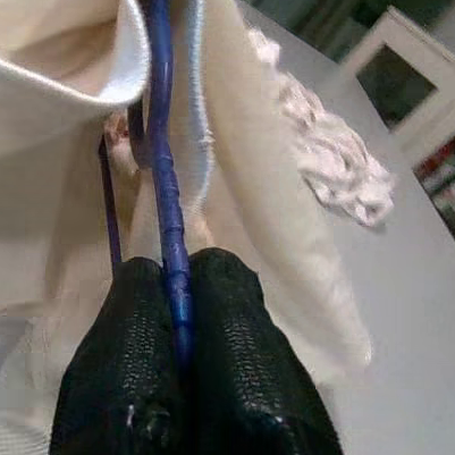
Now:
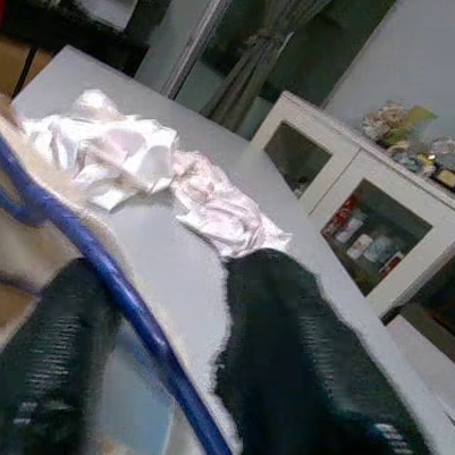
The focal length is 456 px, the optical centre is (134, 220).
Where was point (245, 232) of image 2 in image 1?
[347, 170]
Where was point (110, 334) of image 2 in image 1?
on the gripper
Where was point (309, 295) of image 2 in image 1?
on the gripper
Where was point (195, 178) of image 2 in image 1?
[290, 103]
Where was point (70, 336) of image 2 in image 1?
on the gripper
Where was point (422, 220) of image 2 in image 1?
out of view
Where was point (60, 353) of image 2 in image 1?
on the gripper
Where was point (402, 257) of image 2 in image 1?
out of view
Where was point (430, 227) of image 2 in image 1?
out of view
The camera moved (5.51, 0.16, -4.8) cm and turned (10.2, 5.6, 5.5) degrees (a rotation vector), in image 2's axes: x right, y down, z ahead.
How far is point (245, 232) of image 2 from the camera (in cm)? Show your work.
Match in image 1: (347, 170)
Lens distortion: small
Without the rotation = (347, 170) rotated by (-10.2, -5.6, -5.5) degrees = (292, 235)
Disparity in x = 292 − 245 = 47 px
Pixels from centre = 292 − 134 = 158 px
Depth = (focal length × move right − pixels from centre × move ahead) ÷ disparity = (456 × 5.51 − 158 × (-4.8)) ÷ 47 = (2512.56 − (-758.4)) ÷ 47 = 3270.96 ÷ 47 = 69.6 cm
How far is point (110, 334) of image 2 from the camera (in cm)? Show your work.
Match in image 1: it moves with the camera, so can't triangulate
Depth by eye ≈ 8.2 cm
